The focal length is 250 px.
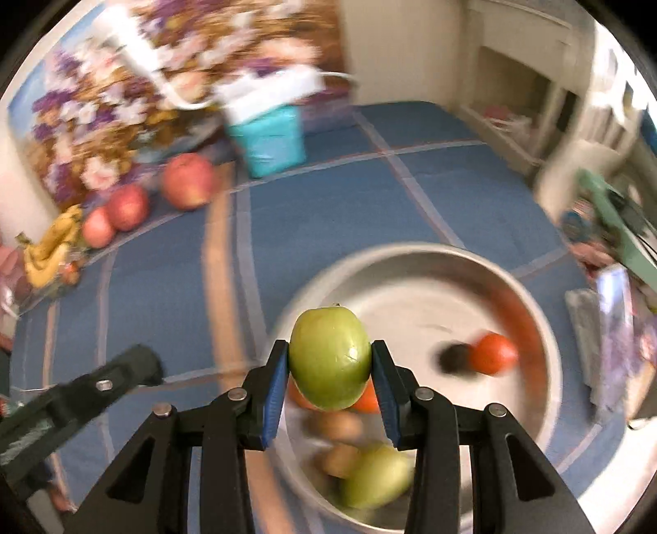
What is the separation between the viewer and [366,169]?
0.29 meters

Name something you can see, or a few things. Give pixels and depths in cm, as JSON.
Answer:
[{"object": "dark fruit", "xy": [454, 357], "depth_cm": 16.9}, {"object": "green apple", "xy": [329, 357], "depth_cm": 9.9}, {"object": "orange fruit", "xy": [493, 353], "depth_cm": 15.1}, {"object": "bowl", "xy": [415, 257], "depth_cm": 20.2}]

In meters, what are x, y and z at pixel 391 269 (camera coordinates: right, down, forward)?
(0.054, -0.010, 0.207)

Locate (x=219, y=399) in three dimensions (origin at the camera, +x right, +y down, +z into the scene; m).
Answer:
(-0.036, 0.039, 0.072)

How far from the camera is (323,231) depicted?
9.93 inches

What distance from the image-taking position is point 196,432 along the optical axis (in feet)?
0.21

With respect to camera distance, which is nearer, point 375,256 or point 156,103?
point 375,256

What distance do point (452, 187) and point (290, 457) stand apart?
1.060ft

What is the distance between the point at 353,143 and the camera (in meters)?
0.33

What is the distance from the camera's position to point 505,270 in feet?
0.70

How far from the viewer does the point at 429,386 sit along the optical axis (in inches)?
7.03

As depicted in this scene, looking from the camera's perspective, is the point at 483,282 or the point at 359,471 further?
the point at 483,282

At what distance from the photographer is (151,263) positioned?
26.4cm

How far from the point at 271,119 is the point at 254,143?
36 mm

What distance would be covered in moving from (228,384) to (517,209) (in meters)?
0.38

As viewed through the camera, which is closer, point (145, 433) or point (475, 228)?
point (145, 433)

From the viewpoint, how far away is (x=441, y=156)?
0.989 ft

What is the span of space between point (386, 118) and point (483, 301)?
34.4cm
